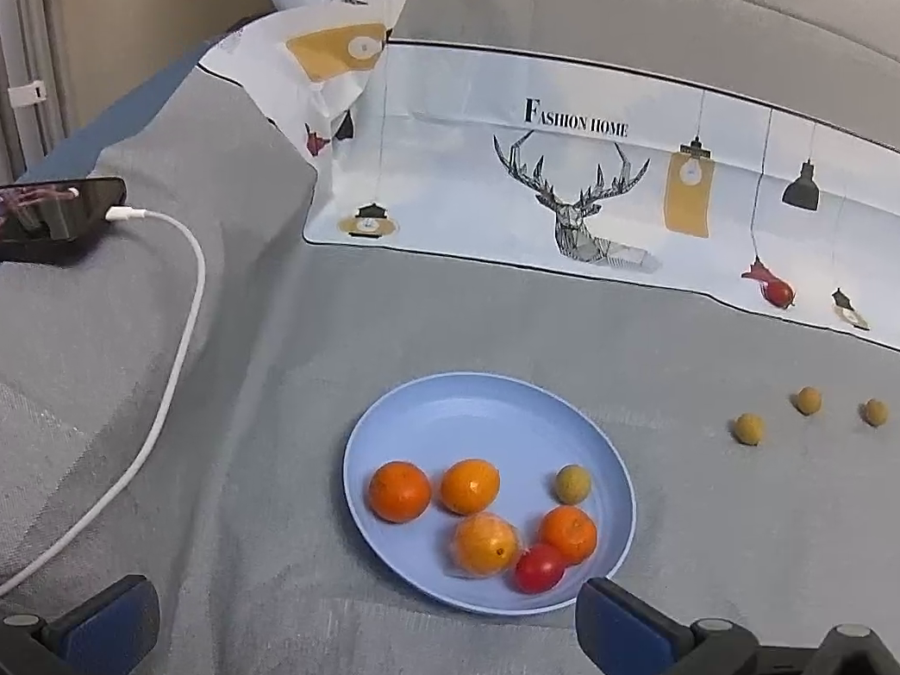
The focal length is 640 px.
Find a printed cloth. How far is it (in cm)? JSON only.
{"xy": [649, 197], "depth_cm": 67.7}
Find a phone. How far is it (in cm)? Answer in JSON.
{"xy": [7, 221], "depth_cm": 30.4}
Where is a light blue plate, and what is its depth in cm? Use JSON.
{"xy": [477, 404], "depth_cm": 45.9}
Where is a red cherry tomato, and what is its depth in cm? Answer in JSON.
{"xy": [539, 568], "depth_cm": 35.5}
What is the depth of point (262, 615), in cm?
34.4
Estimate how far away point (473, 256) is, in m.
0.614
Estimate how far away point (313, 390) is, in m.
0.474
